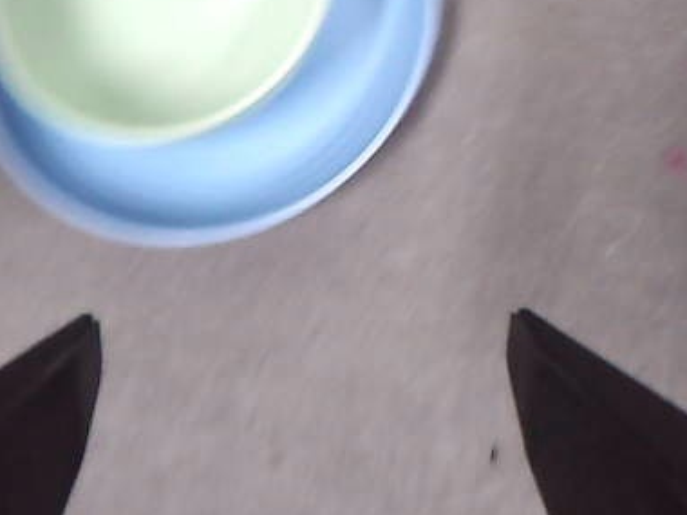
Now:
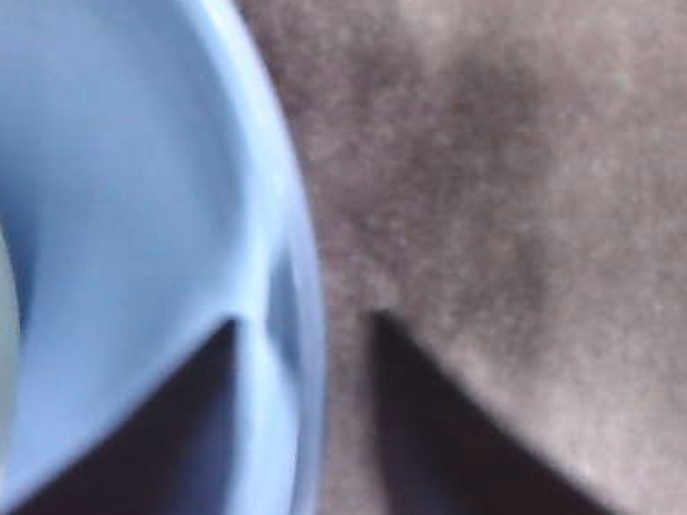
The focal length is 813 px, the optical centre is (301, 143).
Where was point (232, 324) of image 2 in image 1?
on the gripper
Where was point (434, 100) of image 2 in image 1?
out of view
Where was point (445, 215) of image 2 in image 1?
[460, 8]
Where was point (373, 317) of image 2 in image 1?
on the gripper
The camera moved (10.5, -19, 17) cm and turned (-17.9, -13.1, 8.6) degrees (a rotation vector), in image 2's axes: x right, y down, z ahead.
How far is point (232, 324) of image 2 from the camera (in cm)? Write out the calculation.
In image 1: it moves with the camera, so can't triangulate
Depth ≈ 11.6 cm
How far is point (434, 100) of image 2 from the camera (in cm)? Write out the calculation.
In image 1: out of view, so can't triangulate
Depth ≈ 12.8 cm
